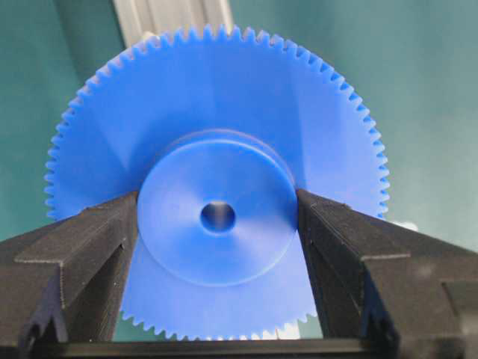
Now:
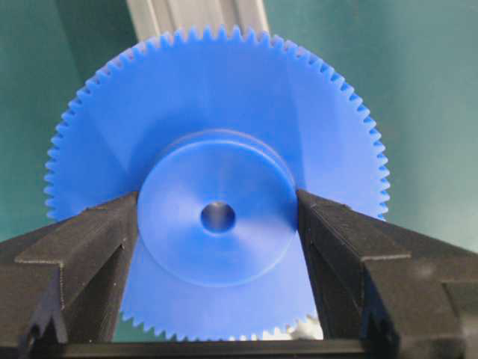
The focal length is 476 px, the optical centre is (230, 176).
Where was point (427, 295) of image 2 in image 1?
on the gripper
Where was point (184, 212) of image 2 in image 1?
moved
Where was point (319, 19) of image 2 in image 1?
out of view
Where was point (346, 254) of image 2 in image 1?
on the gripper
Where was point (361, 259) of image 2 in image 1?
on the gripper
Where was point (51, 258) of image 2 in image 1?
on the gripper
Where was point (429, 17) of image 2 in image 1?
out of view
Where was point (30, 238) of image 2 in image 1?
on the gripper
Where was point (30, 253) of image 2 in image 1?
on the gripper
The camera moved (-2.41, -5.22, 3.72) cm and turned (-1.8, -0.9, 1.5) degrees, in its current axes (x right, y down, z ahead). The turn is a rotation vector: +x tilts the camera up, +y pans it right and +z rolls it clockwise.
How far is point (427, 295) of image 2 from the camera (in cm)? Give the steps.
Match in image 1: it moves with the camera, so can't triangulate
Estimated depth: about 8.5 cm
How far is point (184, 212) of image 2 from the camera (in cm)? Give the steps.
Match in image 1: it moved, so can't triangulate
Estimated depth: about 14.7 cm
